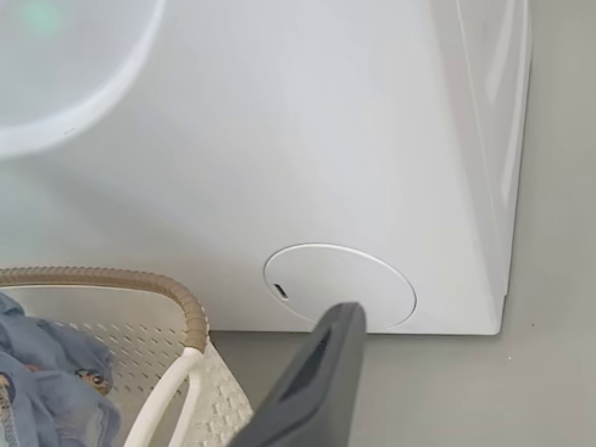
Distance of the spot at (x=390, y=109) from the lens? I'd estimate 27.2 cm.
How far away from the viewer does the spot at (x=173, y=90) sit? Maybe 30.6 cm.
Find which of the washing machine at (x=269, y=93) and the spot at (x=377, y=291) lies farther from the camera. The spot at (x=377, y=291), I'd say.
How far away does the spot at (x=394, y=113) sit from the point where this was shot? Estimated at 27.2 cm.
